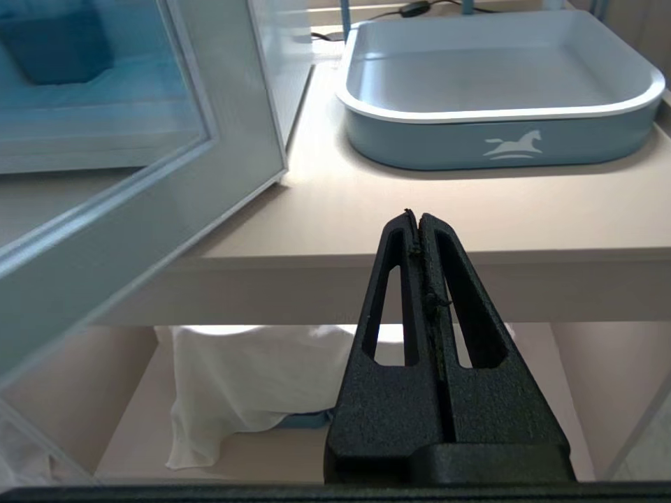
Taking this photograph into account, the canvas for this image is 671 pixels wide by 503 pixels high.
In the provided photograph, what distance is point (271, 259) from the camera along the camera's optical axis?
38.8 centimetres

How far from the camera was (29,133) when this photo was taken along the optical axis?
492 millimetres

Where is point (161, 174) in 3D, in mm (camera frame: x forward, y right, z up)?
(340, -124, 56)

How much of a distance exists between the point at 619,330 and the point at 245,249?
0.52 m

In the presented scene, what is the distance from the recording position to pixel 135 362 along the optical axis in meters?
0.91

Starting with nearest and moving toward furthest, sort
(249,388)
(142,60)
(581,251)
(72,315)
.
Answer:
(72,315), (581,251), (142,60), (249,388)

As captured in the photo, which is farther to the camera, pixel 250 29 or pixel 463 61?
pixel 463 61

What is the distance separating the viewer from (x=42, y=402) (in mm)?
697

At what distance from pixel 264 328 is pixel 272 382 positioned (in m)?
0.10

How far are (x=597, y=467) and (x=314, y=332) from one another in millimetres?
483

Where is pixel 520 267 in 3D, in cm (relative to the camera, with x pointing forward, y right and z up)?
(37.1, 15.7, -1.3)

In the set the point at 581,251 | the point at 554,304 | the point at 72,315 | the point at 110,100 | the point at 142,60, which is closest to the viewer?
the point at 72,315

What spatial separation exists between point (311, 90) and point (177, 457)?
0.63 meters

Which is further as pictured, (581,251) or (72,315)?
(581,251)

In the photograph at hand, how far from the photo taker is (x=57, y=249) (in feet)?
0.95

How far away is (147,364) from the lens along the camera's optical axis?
0.94 metres

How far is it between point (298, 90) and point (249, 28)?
0.21 meters

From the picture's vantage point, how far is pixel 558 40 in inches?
25.85

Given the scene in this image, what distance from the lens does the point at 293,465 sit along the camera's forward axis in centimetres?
75.0

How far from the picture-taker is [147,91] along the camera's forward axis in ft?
1.78

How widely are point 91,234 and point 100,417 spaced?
25.01 inches

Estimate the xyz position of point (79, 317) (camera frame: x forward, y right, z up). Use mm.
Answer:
(308, -164, -43)

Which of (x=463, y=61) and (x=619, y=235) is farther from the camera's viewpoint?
(x=463, y=61)
